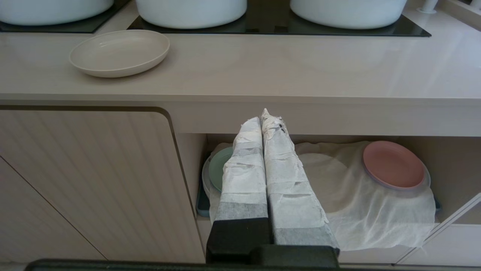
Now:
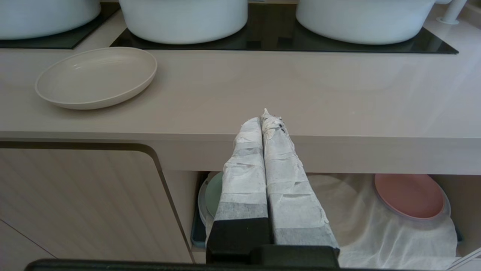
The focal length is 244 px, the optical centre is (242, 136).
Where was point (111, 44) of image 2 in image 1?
[127, 29]
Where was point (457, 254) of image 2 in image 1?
[435, 220]
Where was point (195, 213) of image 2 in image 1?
[199, 184]
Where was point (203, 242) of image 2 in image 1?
[206, 211]
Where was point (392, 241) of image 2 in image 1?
[377, 209]
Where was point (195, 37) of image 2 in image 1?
[201, 23]
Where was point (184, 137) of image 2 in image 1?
[195, 99]
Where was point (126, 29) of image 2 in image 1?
[138, 16]
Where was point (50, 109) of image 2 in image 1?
[80, 78]
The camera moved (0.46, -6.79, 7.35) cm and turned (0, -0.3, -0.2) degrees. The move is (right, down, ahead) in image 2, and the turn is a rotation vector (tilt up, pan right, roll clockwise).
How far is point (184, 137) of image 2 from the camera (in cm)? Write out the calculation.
Match in image 1: (195, 99)
Lens distortion: small
Corrected for the turn = (195, 99) rotated by (0, 0.3, 0.2) degrees = (196, 99)
Shift in y = 99 - 137 = -38 px
Pixels from centre = 99 - 136 = -37 px
Depth = (focal length * move down - pixels from centre * move ahead) / shift = (244 * (-6.79) - (-37) * 7.35) / (-38) = (-1656.76 - (-271.95)) / (-38) = -1384.81 / (-38) = 36.4 cm
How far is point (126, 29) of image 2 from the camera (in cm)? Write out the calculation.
Match in image 1: (138, 16)
Lens distortion: small
Corrected for the turn = (138, 16) rotated by (0, 0.3, 0.2) degrees = (140, 16)
Shift in x = 140 - 126 = 14 px
Pixels from centre = 140 - 242 = -102 px
Depth = (focal length * move right - pixels from centre * move ahead) / shift = (244 * 0.46 - (-102) * 7.35) / 14 = (112.24 - (-749.7)) / 14 = 861.94 / 14 = 61.6 cm
